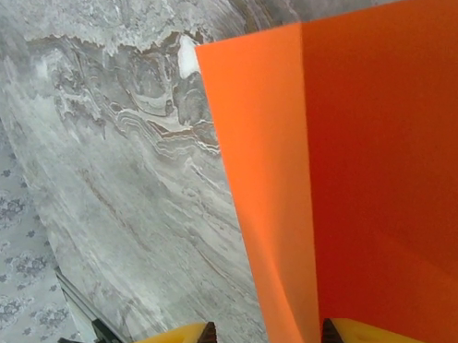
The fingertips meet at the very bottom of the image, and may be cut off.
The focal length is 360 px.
TCP delta to the paper at <384, 163>	Right by 33 mm, up by 38 mm and forward by 27 mm
